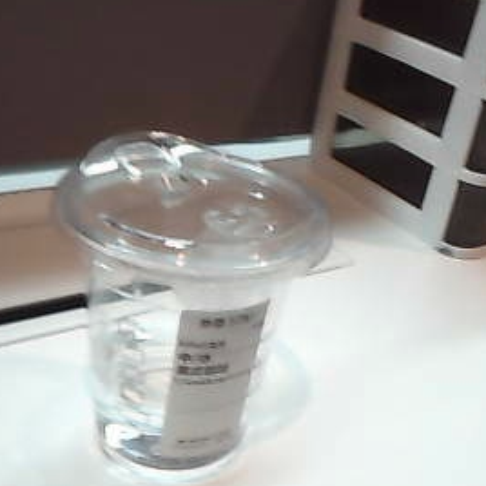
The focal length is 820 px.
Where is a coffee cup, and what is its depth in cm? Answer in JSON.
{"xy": [189, 301], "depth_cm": 26.3}
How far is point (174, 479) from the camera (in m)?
0.32
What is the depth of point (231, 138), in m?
0.58
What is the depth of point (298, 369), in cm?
39.4
